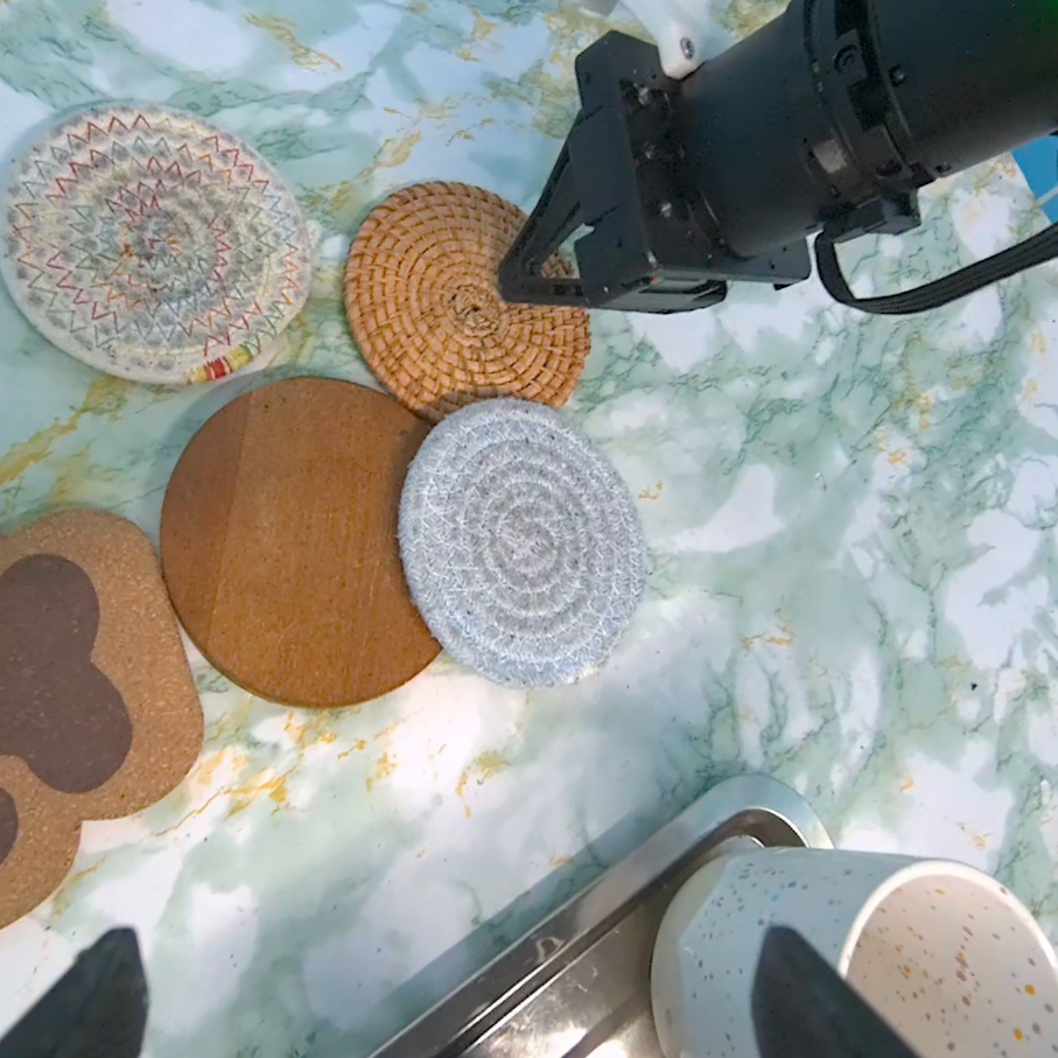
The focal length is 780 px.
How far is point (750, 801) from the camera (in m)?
0.30
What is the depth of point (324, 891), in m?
0.25
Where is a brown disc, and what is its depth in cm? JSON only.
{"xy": [284, 572], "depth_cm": 26.5}
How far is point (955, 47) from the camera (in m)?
0.17
